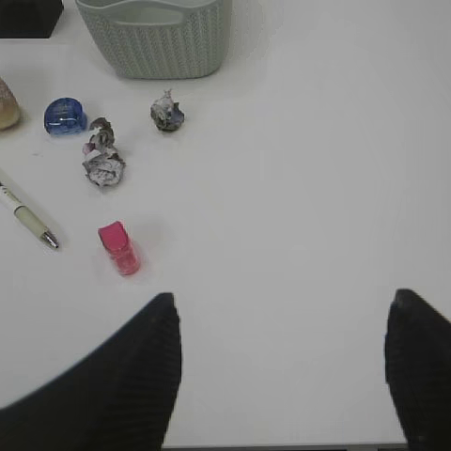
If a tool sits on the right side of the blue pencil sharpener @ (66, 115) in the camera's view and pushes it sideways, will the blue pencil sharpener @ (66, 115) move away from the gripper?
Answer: yes
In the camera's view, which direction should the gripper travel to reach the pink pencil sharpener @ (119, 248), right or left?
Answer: left
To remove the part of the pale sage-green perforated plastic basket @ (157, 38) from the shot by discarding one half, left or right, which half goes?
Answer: left
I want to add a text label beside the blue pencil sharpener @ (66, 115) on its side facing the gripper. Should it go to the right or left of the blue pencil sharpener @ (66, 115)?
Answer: right
